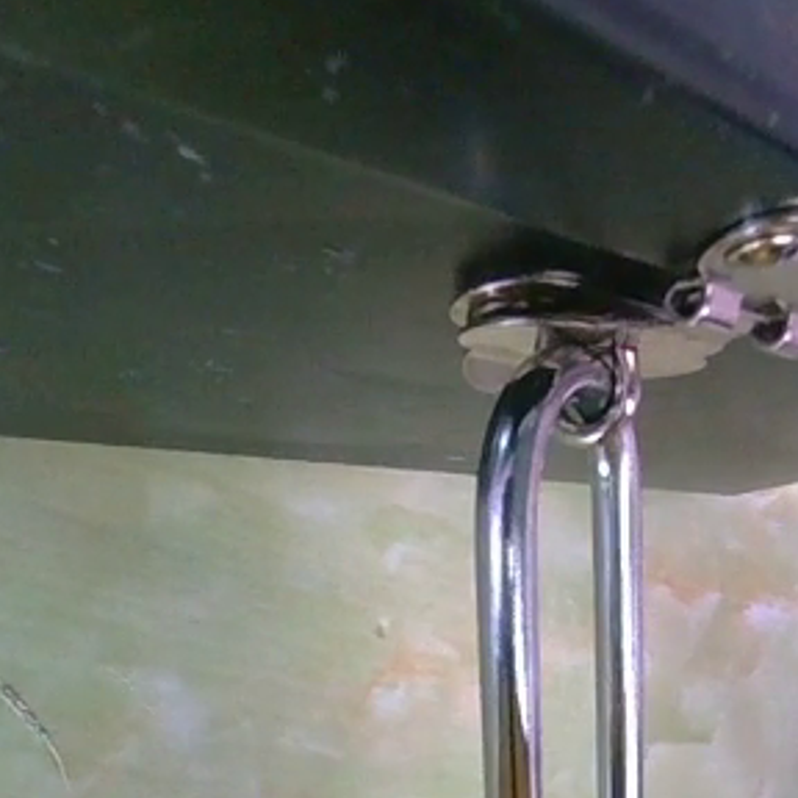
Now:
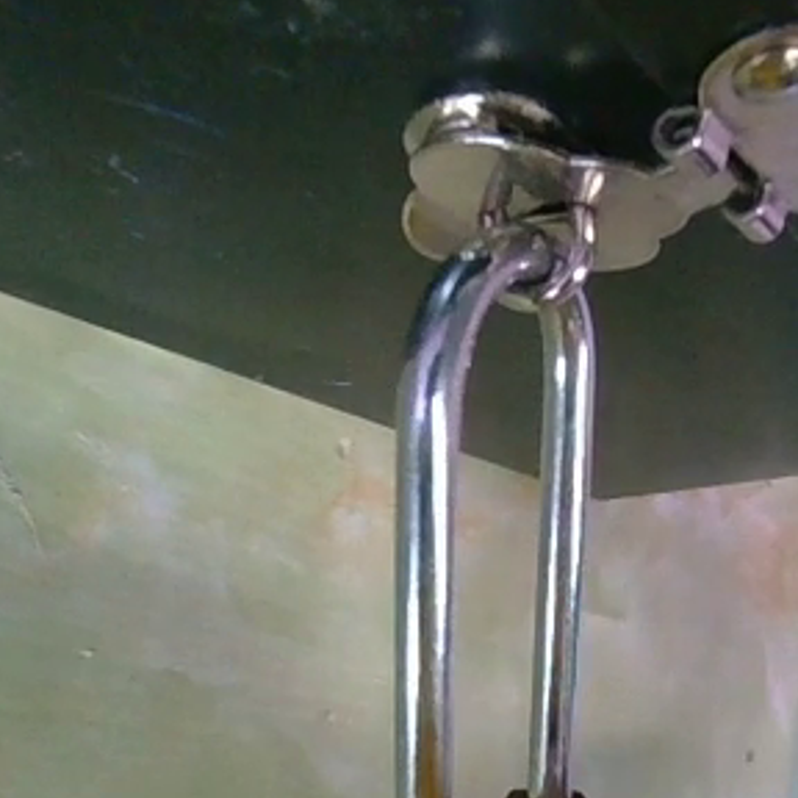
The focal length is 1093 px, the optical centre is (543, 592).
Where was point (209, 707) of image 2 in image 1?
out of view
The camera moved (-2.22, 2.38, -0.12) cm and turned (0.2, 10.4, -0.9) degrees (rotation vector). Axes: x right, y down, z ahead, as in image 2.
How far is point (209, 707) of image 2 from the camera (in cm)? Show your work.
Same point in image 1: out of view, so can't triangulate
Depth by eye ~ 12.3 cm
